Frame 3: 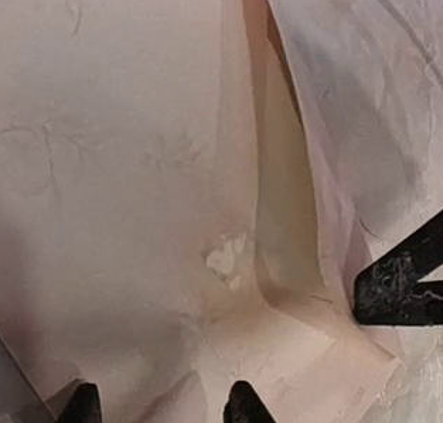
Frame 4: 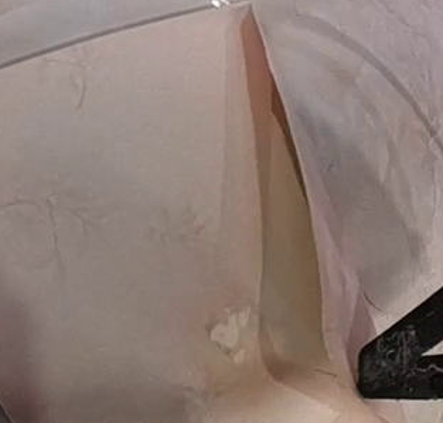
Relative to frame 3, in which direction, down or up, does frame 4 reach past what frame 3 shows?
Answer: up
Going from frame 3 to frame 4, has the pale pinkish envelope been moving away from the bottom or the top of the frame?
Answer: the top
